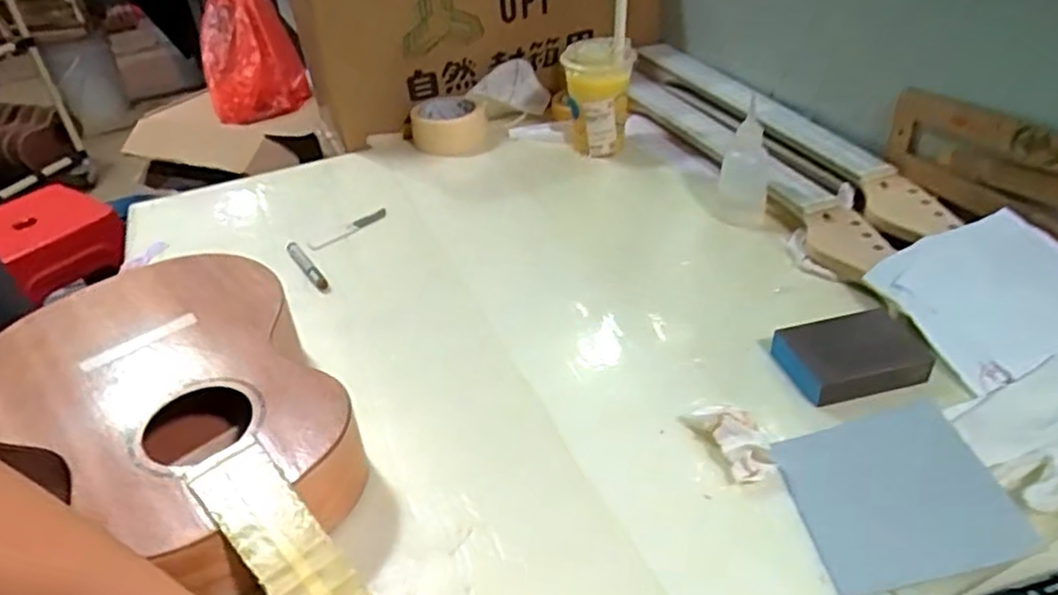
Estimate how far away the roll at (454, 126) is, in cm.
96.7
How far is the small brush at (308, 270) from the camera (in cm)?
74.4
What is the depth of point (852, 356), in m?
0.549
